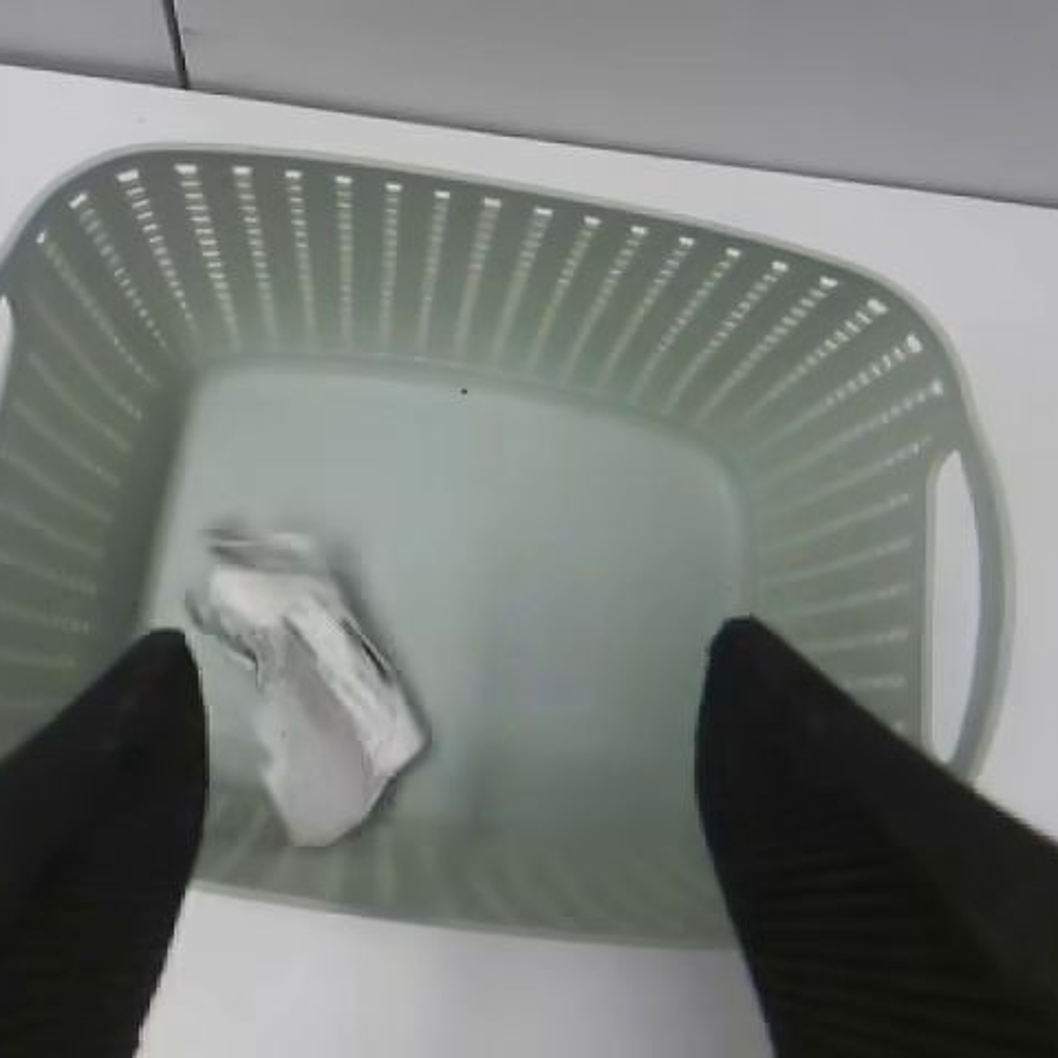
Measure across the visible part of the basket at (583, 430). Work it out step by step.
Physical size ≈ 14.7 cm
Opposite edges: (399, 918), (513, 188)
Size in the image = √((513 − 399)² + (918 − 188)²) = 739 px
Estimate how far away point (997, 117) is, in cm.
31.2
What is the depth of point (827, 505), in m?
0.264
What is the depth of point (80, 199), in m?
0.220
